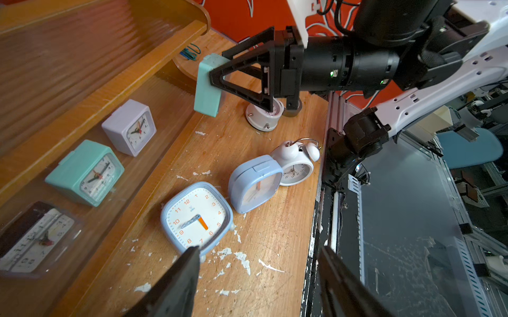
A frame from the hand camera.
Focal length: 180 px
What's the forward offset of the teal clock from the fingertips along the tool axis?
11.0 cm
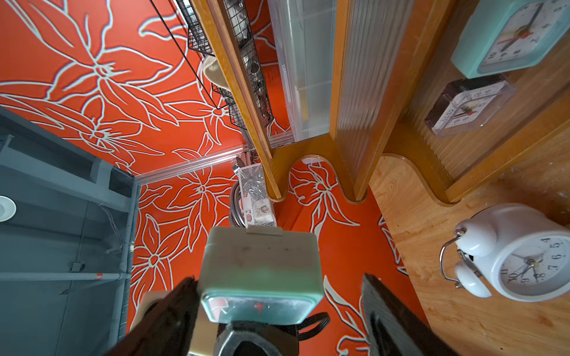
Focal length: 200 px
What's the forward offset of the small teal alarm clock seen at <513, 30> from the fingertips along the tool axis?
12.6 cm
